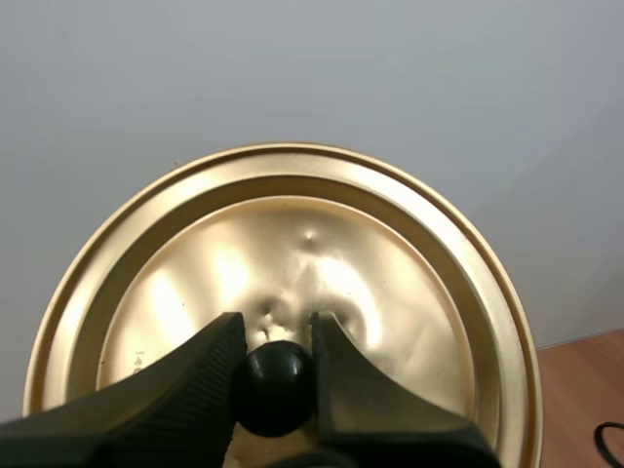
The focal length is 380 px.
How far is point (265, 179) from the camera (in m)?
0.144
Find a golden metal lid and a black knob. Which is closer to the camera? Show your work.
Golden metal lid: at (278, 233), depth ≈ 14.7 cm
Black knob: at (274, 379), depth ≈ 11.0 cm
Compare the depths: 11.0 < 14.7
Closer: black knob
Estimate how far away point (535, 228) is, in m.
0.484
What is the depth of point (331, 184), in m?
0.144
